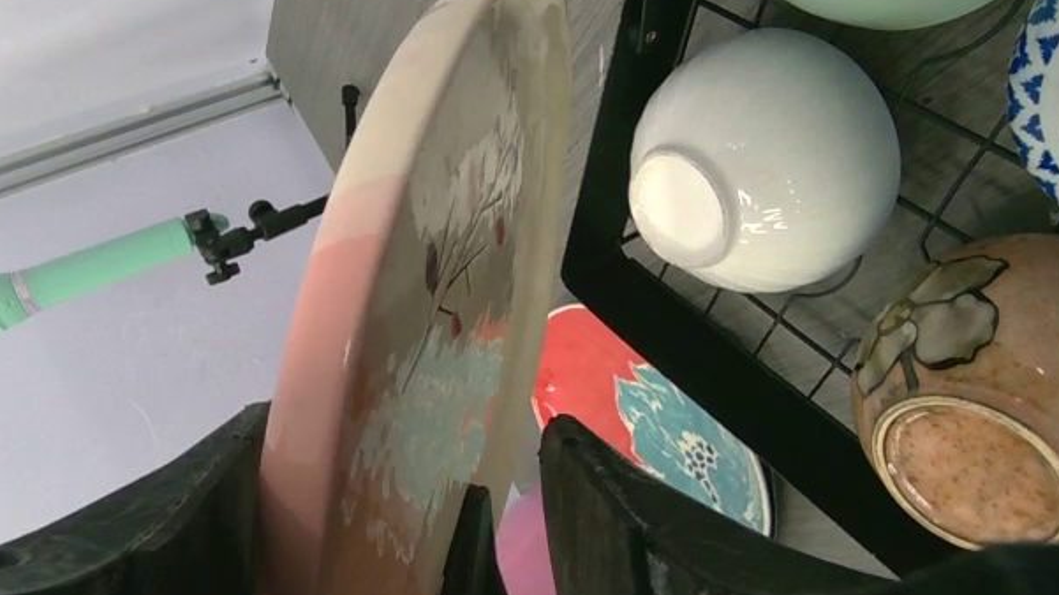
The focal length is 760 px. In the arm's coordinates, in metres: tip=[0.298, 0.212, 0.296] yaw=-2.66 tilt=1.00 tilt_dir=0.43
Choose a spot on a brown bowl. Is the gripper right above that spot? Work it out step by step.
Brown bowl: at (1010, 379)
Going straight down, the gripper lands at: (1012, 119)
Error right in the picture ≈ 0.047 m
Error up in the picture ≈ -0.063 m
Picture right, in the arm's axes = (cos(yaw), sin(yaw)) = (cos(-2.66), sin(-2.66)) = (-0.886, -0.463)
Picture up, in the arm's axes = (-sin(yaw), cos(yaw)) = (0.463, -0.886)
Move = error right · picture right + error up · picture up = 0.047 · (-0.886, -0.463) + (-0.063) · (0.463, -0.886) = (-0.071, 0.034) m
Goal = tip + move = (0.298, 0.212) + (-0.071, 0.034) = (0.227, 0.246) m
Length of the move = √((-0.071)² + 0.034²) = 0.079 m
Lined up (within 0.02 m)? 0.079 ≥ 0.02, so no
